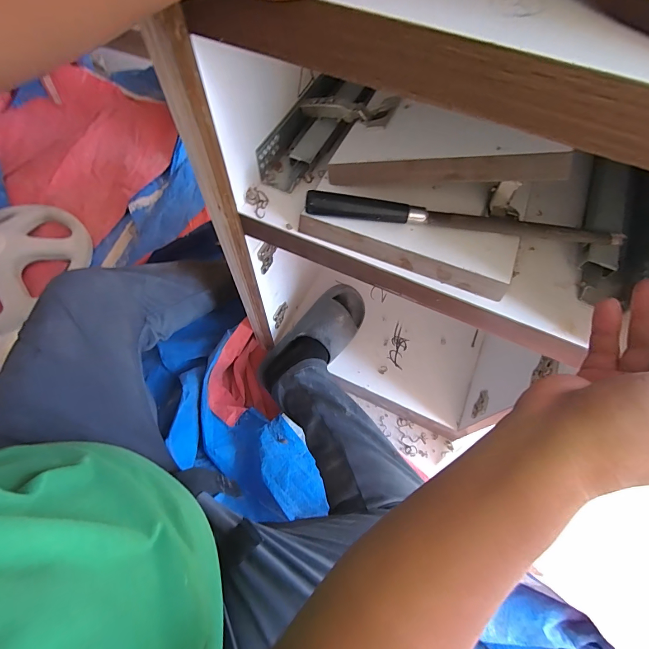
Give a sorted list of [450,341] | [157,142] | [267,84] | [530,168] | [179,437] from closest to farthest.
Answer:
[530,168] → [267,84] → [179,437] → [450,341] → [157,142]

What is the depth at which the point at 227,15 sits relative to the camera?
22.3 cm

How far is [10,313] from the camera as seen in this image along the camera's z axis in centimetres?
85.9

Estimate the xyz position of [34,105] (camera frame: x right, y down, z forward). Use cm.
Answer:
(-99.2, -74.7, 119.0)

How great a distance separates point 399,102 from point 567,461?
411 millimetres

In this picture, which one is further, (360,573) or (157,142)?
(157,142)

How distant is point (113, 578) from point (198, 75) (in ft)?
1.22

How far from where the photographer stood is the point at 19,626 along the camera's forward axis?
161 mm

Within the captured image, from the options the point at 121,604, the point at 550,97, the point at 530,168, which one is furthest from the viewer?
the point at 530,168

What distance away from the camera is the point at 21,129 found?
3.971 feet

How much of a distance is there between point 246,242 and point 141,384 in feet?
0.90

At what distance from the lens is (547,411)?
0.648ft

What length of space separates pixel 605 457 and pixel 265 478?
0.61 m

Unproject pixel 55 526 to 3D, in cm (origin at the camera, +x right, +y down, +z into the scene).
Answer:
(-16.6, 12.5, 21.5)

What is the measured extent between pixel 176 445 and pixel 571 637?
28.77 inches

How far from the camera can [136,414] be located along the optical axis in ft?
1.66

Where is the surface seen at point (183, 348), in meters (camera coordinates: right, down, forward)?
(-0.307, 0.052, 0.759)

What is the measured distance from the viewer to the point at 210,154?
355 mm

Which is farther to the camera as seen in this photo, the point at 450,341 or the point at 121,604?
the point at 450,341

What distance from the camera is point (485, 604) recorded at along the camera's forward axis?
19.2 cm

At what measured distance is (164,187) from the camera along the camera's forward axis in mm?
1081

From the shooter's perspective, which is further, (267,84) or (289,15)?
(267,84)

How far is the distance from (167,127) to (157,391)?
35.58 inches
